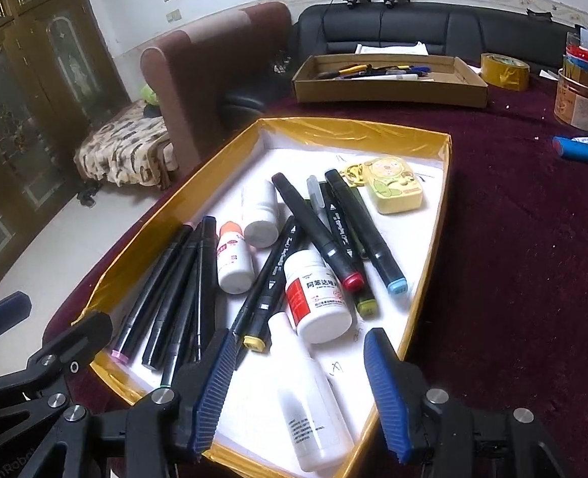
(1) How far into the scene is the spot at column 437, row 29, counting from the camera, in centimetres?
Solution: About 108 centimetres.
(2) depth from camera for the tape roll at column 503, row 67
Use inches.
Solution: 16 inches, roughly.
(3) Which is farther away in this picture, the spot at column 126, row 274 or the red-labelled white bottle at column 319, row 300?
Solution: It's the spot at column 126, row 274.
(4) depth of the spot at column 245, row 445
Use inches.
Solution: Somewhere near 6 inches.
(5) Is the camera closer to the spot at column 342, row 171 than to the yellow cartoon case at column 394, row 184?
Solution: no
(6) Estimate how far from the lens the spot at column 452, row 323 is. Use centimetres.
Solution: I'd say 18 centimetres.
